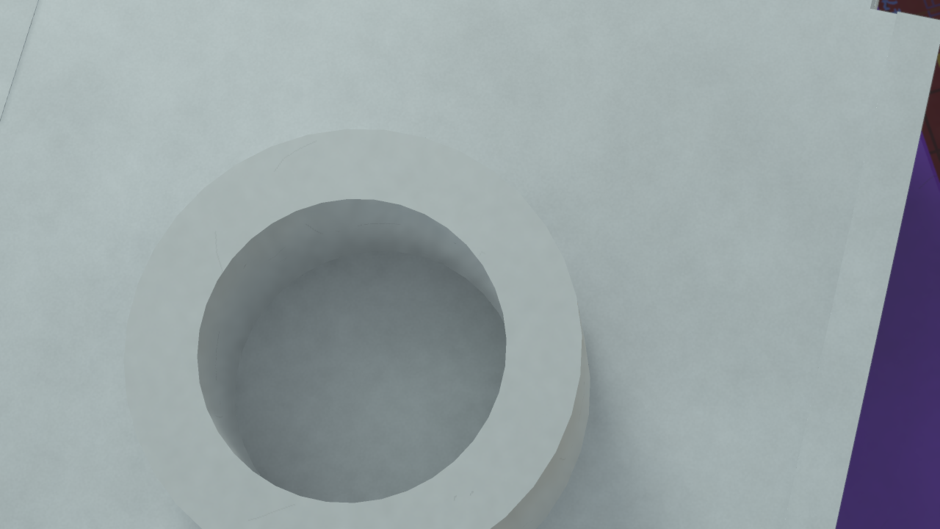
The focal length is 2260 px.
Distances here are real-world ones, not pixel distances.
distance from the spot at column 424, row 90 to the spot at column 48, row 372?

Just about 12.7 cm.

Distance of the spot at column 664, row 43 from the lens?

Close to 61.4 cm.

Give me the range from the camera to the spot at column 406, row 37.

It's 62.2 cm away.

the spot at column 424, row 90 further than 30 cm from cam
Write 1 for yes and 0 for no.

1

